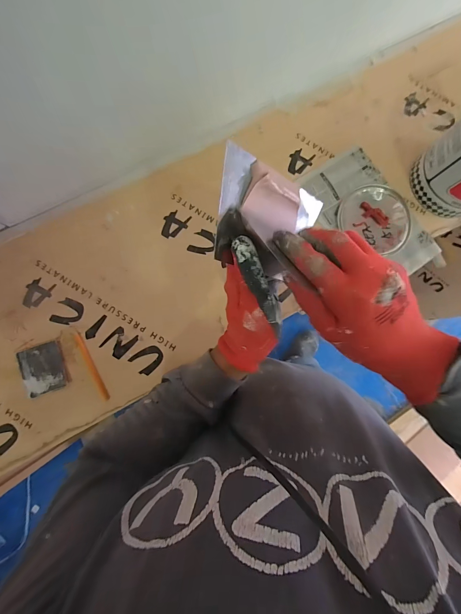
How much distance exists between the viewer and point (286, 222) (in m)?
0.30

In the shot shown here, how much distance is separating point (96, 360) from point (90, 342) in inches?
1.45

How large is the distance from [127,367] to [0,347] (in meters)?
0.24

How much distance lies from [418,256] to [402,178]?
0.582 ft

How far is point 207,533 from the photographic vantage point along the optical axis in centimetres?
18.5

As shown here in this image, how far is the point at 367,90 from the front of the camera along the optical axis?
24.93 inches

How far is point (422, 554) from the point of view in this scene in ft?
0.56

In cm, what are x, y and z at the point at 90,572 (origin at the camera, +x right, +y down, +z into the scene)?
(-9.0, 17.1, 18.2)

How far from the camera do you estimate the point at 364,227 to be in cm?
58.8

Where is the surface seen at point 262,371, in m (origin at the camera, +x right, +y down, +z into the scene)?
(0.046, 0.093, 0.403)

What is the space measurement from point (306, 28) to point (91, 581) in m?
0.88

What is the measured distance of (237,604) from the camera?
15.0cm

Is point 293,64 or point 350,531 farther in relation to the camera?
point 293,64

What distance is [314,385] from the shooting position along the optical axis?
35.6 centimetres

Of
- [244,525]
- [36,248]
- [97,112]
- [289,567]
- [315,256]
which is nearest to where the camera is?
[289,567]

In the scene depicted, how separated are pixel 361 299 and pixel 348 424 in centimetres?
14.4

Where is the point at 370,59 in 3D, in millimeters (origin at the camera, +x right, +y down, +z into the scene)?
(313, -556, 634)

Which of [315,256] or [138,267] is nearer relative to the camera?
[315,256]

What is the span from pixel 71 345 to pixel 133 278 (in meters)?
0.18

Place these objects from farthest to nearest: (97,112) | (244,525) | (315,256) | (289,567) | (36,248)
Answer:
(36,248) > (97,112) > (315,256) > (244,525) > (289,567)

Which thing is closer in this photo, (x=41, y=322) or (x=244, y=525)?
(x=244, y=525)

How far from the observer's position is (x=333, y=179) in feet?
1.97

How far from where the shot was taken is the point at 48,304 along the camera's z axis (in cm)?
55.6
